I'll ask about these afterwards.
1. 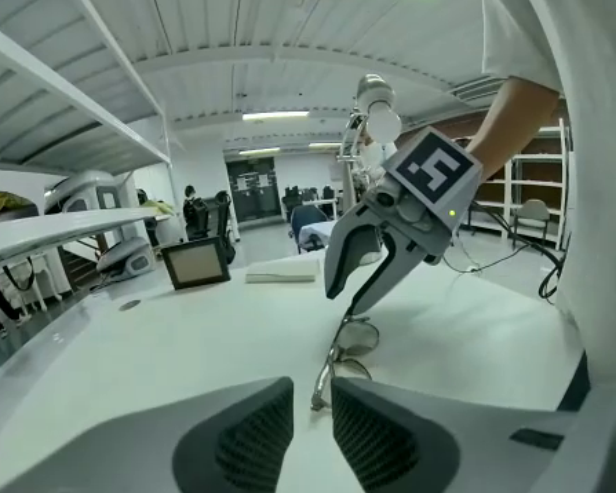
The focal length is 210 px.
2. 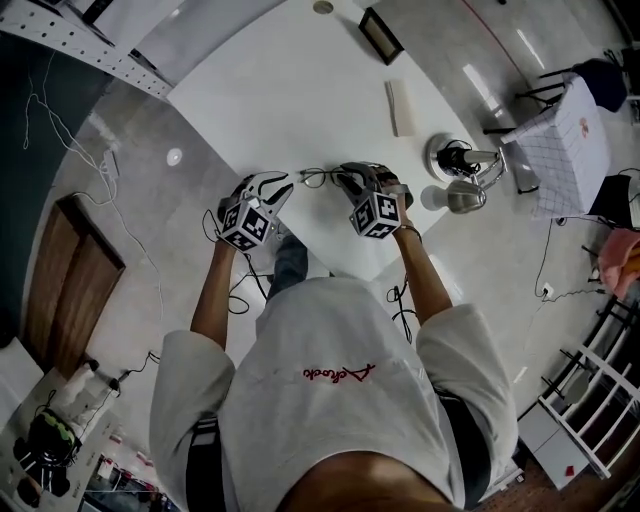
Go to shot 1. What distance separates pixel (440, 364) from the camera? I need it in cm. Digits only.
16.8
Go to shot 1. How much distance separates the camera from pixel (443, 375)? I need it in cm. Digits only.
15.5
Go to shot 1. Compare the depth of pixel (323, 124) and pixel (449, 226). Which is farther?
pixel (323, 124)
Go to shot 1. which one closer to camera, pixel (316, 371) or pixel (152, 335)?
pixel (316, 371)
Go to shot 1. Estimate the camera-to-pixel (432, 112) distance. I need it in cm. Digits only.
438.3
